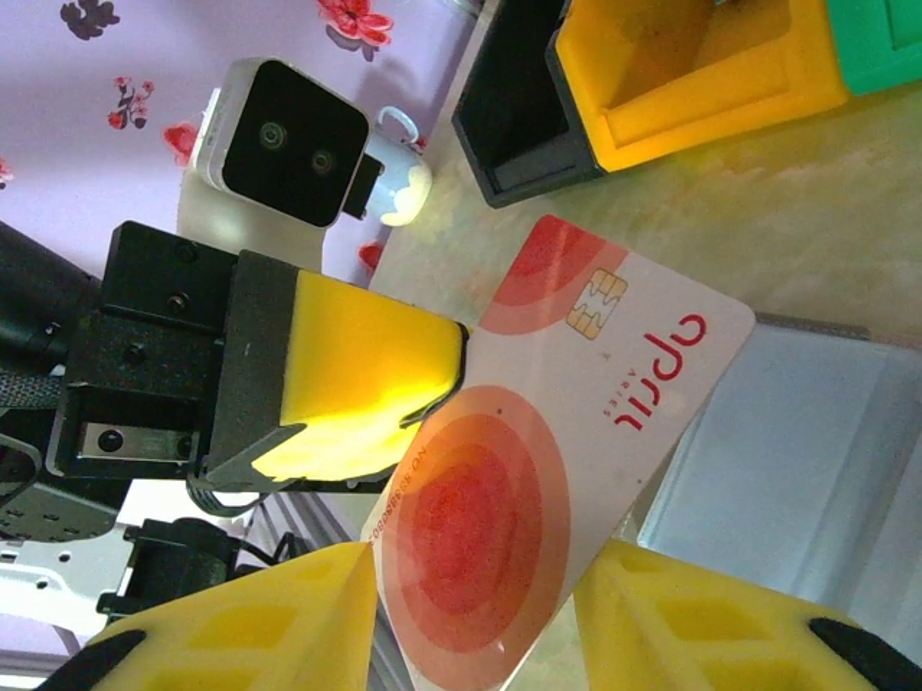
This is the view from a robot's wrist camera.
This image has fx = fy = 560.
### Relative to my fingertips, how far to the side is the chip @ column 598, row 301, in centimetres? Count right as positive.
+2

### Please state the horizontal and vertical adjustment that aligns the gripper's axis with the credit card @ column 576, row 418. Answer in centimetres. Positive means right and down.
(+2, -2)

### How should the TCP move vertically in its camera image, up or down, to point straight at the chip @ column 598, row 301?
up

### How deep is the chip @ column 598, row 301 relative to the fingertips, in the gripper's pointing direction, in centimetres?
2

